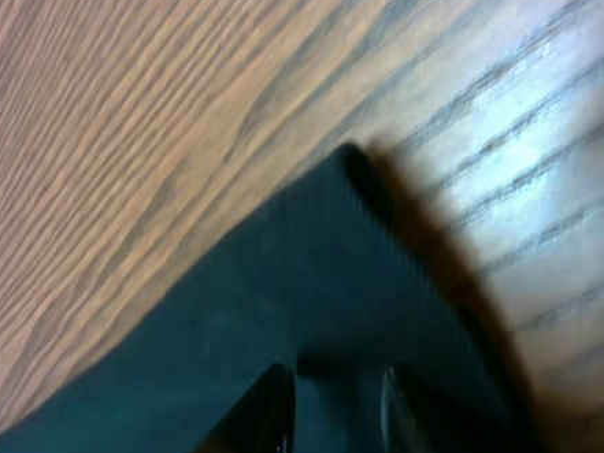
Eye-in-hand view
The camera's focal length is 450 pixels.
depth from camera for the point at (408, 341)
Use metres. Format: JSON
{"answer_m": 0.09}
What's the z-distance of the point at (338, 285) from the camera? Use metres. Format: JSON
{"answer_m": 0.10}
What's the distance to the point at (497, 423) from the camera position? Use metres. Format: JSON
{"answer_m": 0.08}
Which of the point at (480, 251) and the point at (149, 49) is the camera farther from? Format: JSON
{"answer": "point at (149, 49)"}
